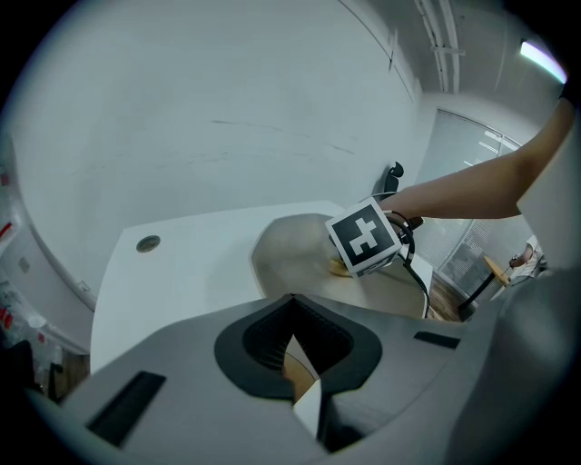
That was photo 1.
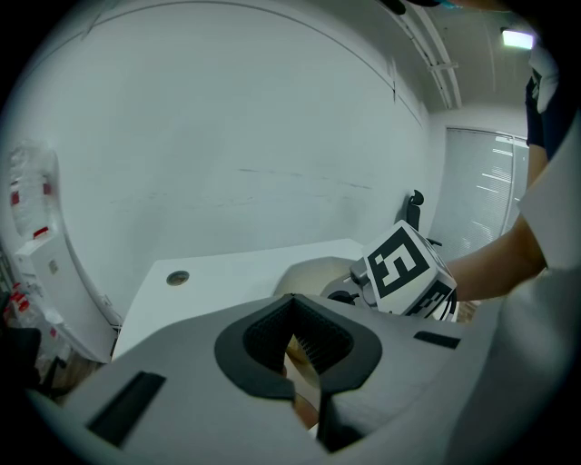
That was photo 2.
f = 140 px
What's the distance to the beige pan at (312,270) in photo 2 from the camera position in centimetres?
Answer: 33.0
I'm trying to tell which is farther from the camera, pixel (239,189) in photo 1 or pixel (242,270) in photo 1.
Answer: pixel (239,189) in photo 1
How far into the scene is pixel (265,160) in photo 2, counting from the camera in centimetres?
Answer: 63.7
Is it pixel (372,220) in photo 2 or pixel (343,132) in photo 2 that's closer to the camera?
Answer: pixel (343,132) in photo 2
